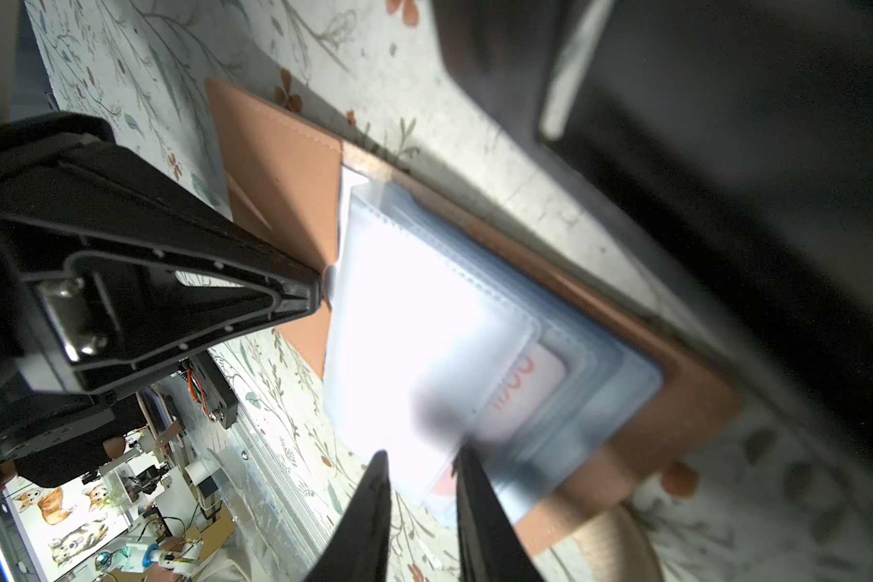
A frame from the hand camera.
Gripper-to-red credit card at (526,393) alignment offset, please.
A. right: 2.3 centimetres and down: 3.2 centimetres B. left: 2.3 centimetres and up: 3.2 centimetres C. right: 2.3 centimetres and up: 3.2 centimetres D. left: 2.3 centimetres and down: 3.2 centimetres
Answer:
C. right: 2.3 centimetres and up: 3.2 centimetres
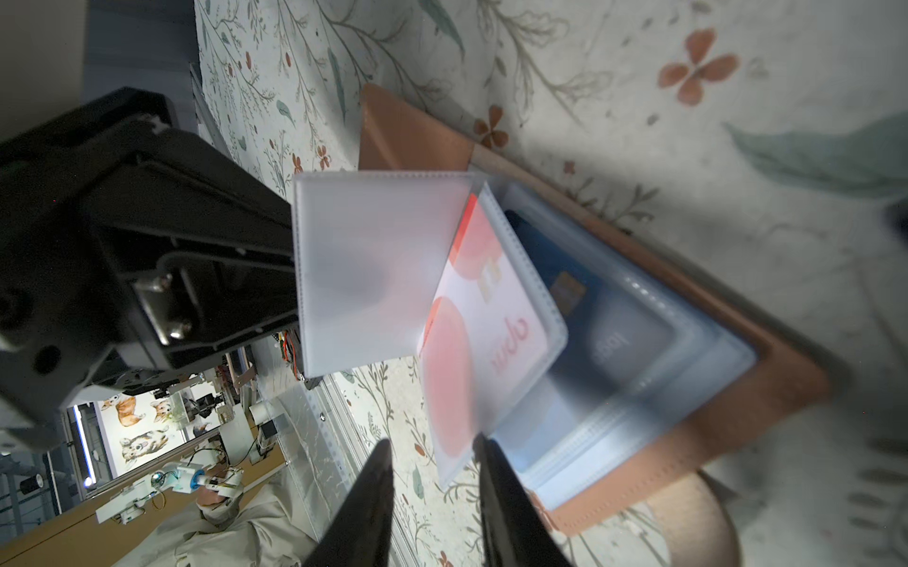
Gripper-to-red-and-white plastic card at (501,324) alignment offset, please.
A. right: 1.5 centimetres and up: 4.1 centimetres B. right: 1.5 centimetres and down: 4.1 centimetres
Answer:
A. right: 1.5 centimetres and up: 4.1 centimetres
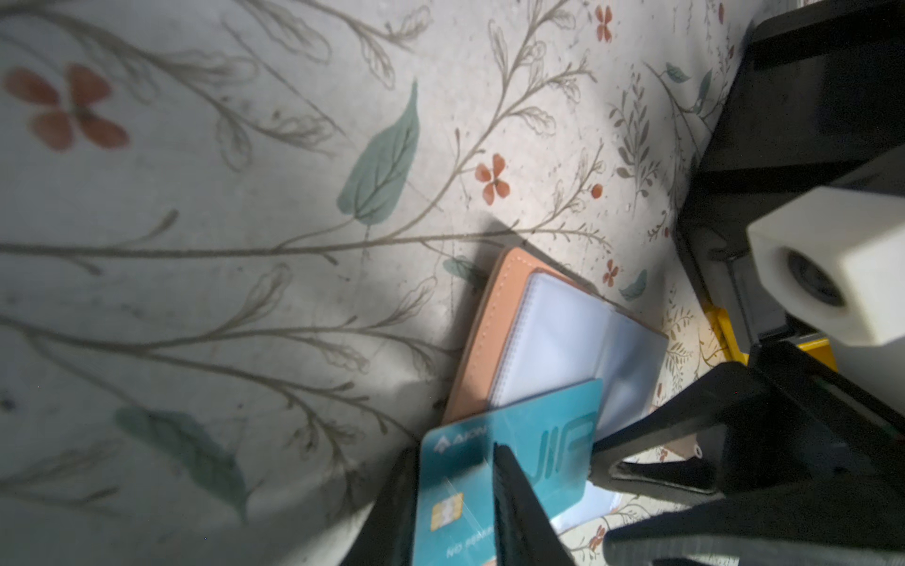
Gripper-to-holder at (489,334) alignment offset, please.
A. right: 1.2 centimetres and up: 3.0 centimetres B. right: 1.2 centimetres and down: 3.0 centimetres
Answer:
A. right: 1.2 centimetres and up: 3.0 centimetres
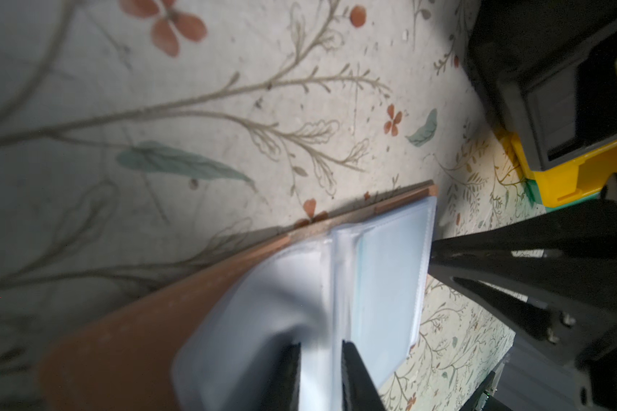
Gripper-to-single sleeve at (272,294) alignment offset, please.
A. left: 1.5 centimetres and down: 3.1 centimetres B. left: 1.5 centimetres and up: 3.1 centimetres
Answer:
B. left: 1.5 centimetres and up: 3.1 centimetres
